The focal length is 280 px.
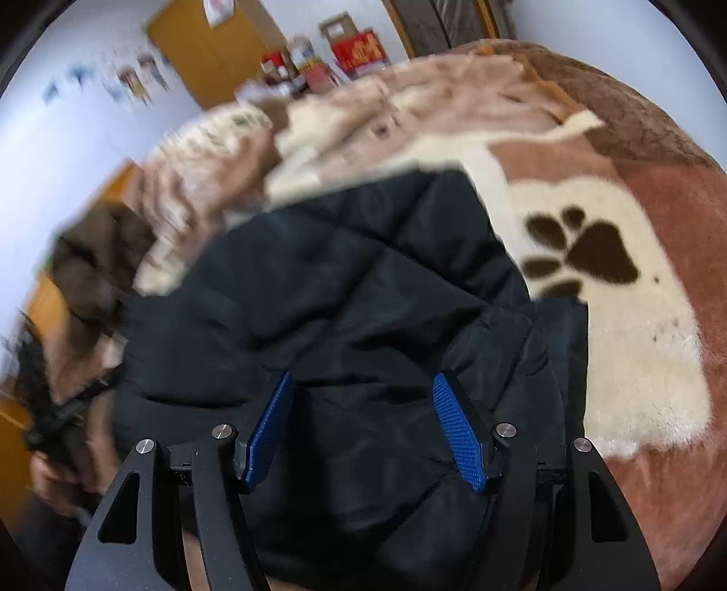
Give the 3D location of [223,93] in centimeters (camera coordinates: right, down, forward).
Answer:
(-114.6, -175.9, 161.4)

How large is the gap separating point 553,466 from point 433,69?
728mm

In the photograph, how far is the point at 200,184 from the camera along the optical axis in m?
0.573

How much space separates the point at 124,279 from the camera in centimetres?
54.2

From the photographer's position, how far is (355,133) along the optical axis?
0.501 meters

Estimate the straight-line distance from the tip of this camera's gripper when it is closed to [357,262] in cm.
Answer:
6.7

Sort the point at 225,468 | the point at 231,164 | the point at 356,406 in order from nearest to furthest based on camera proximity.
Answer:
the point at 225,468 → the point at 356,406 → the point at 231,164

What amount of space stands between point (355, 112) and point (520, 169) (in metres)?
0.393

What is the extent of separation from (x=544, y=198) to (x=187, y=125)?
0.971 meters

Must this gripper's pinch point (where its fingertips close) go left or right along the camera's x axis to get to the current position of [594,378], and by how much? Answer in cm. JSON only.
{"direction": "right", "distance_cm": 16.8}

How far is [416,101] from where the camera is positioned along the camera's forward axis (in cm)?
46.1

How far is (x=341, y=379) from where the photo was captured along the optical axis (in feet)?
0.461

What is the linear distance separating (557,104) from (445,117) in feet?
0.688

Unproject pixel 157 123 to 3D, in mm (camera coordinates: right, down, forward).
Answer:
(-1516, -1348, 1319)

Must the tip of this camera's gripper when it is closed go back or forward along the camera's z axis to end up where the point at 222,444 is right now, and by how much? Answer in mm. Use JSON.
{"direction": "back", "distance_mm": 65}

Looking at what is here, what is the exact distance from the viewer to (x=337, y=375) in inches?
5.52

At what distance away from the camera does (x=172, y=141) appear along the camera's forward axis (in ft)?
2.063

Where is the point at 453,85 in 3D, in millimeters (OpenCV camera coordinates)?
(200, -479, 447)

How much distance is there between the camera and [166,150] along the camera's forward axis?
63.1 centimetres

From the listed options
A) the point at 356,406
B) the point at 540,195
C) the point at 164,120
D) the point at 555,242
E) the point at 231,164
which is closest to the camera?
the point at 356,406

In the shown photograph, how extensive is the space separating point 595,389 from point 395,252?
176mm

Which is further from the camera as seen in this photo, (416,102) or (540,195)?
(416,102)

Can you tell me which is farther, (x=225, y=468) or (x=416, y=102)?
(x=416, y=102)

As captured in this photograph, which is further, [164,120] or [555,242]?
[164,120]

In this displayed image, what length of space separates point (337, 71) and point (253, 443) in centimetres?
272.6

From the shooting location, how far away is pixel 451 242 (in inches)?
5.98

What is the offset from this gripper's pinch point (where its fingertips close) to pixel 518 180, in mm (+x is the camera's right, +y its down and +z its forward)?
(178, -178, 131)
